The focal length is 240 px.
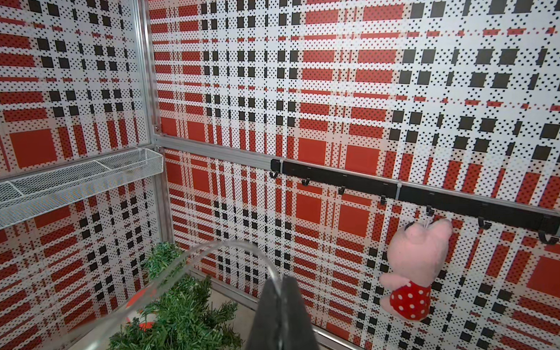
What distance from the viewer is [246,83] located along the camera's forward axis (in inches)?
23.12

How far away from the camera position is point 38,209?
1.623ft

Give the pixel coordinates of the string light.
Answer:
(230, 245)

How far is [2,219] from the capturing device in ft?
1.49

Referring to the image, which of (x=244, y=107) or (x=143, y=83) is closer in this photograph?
(x=244, y=107)

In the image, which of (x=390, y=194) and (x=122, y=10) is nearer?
(x=390, y=194)

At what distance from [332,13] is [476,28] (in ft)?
0.79

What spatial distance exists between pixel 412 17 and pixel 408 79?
96 mm

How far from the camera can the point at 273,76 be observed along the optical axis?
55.0cm

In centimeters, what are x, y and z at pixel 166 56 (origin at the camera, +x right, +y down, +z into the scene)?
(-33.2, -32.3, 67.6)

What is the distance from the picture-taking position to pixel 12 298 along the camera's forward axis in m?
0.55

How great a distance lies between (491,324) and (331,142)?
1.609 feet

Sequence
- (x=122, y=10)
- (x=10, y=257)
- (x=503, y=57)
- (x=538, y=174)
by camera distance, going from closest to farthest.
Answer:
(x=503, y=57)
(x=538, y=174)
(x=10, y=257)
(x=122, y=10)

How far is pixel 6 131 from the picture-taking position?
480 millimetres

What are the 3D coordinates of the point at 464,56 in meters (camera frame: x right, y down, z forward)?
(0.310, -0.187, 0.394)

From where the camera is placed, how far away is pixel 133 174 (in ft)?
2.10

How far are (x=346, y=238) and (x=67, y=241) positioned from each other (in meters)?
0.72

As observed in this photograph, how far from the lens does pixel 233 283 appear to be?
2.826 ft
